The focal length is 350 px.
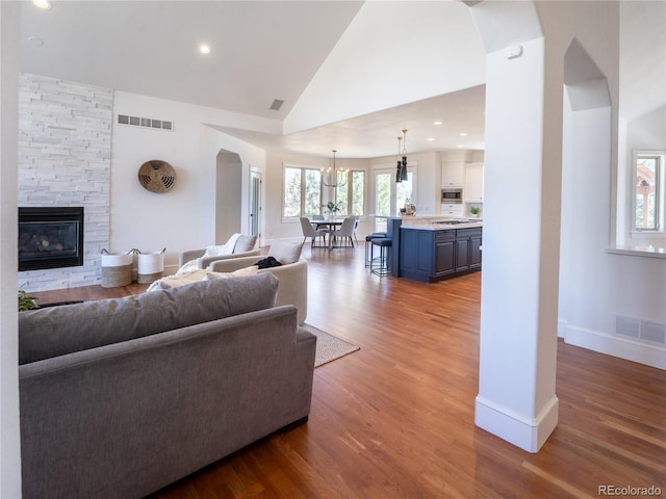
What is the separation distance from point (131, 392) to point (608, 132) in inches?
151

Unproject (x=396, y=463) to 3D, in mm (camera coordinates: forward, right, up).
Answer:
(1672, 309, -1033)

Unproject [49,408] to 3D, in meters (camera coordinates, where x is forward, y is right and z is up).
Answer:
(1.14, -0.93, -0.52)

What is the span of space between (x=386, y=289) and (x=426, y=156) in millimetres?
6134

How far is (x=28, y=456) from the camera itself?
1.12 m

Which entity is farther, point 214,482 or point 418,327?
point 418,327

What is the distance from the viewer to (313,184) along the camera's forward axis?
435 inches

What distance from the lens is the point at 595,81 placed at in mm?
2760

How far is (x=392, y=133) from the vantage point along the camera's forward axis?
7.23 m

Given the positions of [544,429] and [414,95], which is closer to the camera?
[544,429]

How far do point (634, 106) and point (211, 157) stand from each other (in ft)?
26.0

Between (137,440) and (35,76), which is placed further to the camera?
(35,76)

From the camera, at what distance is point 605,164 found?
2.96 meters

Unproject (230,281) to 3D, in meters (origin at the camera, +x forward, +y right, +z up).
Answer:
(1.75, -0.52, -0.16)

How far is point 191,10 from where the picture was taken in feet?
14.3

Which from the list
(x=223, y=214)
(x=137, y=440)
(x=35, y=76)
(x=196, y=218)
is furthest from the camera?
(x=223, y=214)

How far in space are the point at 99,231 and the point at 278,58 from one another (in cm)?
385

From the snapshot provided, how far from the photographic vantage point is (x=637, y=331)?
9.29ft

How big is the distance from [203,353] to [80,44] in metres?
5.08

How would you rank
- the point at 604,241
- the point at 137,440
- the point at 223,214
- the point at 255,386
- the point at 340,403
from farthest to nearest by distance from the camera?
the point at 223,214, the point at 604,241, the point at 340,403, the point at 255,386, the point at 137,440

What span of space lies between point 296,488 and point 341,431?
1.44ft

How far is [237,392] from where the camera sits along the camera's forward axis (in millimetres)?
1618

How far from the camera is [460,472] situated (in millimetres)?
1618
